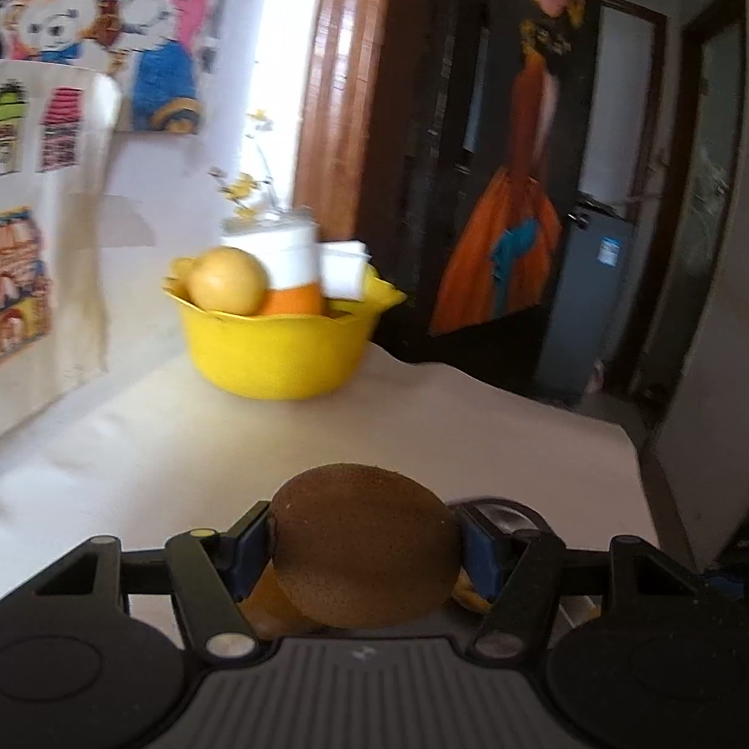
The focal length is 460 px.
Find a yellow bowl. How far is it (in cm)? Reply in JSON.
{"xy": [252, 356], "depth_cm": 34.9}
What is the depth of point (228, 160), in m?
0.409
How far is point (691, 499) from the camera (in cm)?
106.0
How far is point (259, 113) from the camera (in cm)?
41.9
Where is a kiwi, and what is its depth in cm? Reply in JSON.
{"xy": [365, 543], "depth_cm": 11.9}
